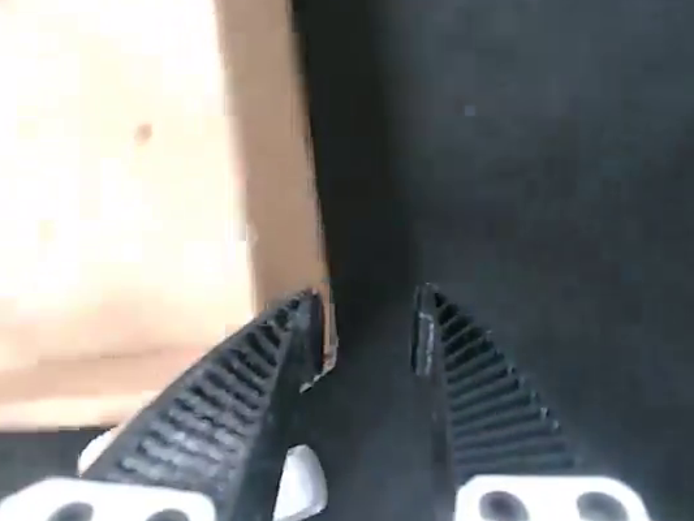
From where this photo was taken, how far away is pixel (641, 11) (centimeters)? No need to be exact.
The depth is 15 cm.
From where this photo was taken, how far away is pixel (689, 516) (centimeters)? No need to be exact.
The depth is 14 cm.
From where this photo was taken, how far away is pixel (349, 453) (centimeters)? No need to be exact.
The depth is 17 cm.
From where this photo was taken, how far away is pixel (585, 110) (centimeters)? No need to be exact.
The depth is 15 cm.
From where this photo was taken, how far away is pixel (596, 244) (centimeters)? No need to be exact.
The depth is 15 cm.
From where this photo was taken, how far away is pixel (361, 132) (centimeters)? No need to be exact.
The depth is 17 cm.
